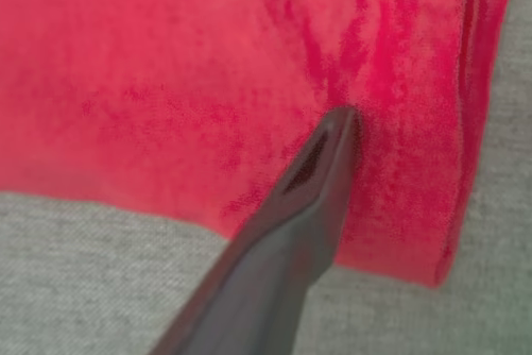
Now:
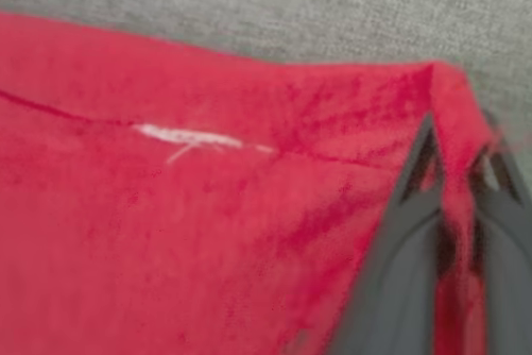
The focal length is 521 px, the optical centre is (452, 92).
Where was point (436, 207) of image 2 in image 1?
moved
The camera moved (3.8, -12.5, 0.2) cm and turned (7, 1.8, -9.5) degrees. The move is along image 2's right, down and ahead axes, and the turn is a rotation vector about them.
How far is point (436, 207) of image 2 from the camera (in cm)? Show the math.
Match in image 1: it moved, so can't triangulate
Depth ≈ 7.8 cm
